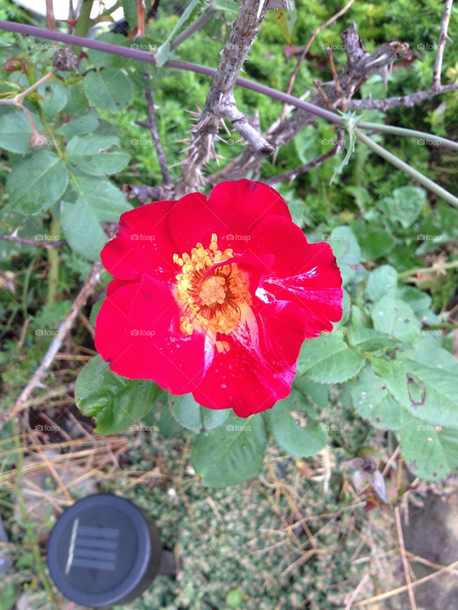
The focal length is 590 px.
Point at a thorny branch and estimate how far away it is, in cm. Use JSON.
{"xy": [333, 97], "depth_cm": 25.0}
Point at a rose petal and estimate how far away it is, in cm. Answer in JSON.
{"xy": [223, 214], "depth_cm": 19.7}
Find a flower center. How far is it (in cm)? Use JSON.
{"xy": [210, 290], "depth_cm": 21.8}
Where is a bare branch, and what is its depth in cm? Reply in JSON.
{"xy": [156, 137], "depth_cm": 26.3}
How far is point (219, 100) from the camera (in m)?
0.200
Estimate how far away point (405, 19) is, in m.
0.344
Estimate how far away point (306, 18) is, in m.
0.353
